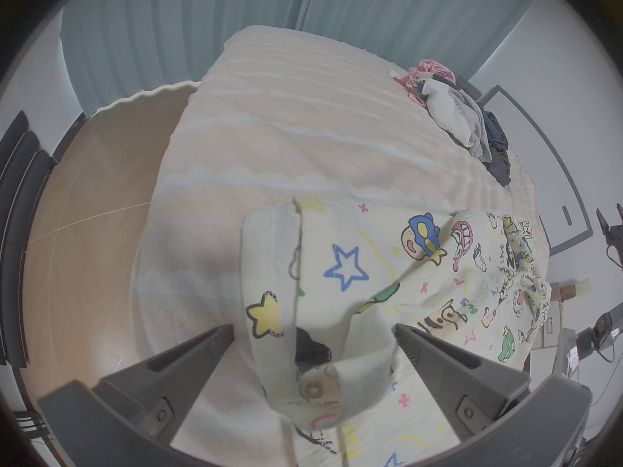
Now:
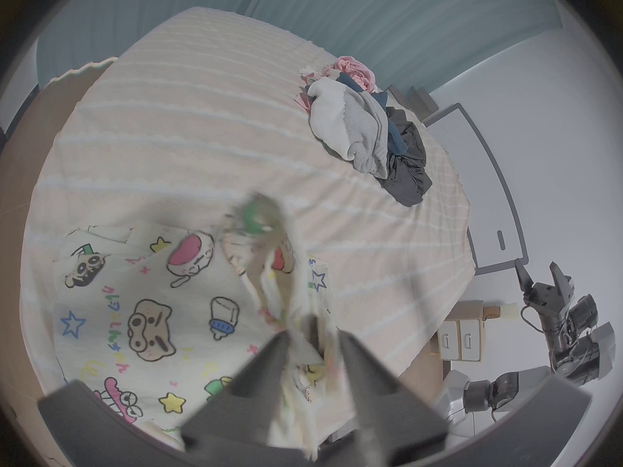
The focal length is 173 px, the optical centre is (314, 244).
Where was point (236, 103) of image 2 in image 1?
[386, 97]
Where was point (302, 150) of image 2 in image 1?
[445, 138]
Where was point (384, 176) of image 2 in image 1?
[489, 160]
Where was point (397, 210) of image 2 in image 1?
[501, 189]
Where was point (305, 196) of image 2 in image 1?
[468, 174]
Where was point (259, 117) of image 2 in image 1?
[407, 110]
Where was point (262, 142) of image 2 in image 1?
[425, 129]
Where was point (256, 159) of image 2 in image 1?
[432, 142]
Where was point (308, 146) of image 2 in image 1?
[444, 135]
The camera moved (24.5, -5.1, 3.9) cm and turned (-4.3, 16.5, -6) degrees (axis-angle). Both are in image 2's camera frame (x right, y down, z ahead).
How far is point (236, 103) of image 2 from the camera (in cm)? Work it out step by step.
In image 1: (386, 97)
Lens distortion: too large to triangulate
Estimated depth ~ 24.7 cm
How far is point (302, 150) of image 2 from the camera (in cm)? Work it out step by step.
In image 1: (445, 138)
Lens distortion: too large to triangulate
Estimated depth ~ 30.4 cm
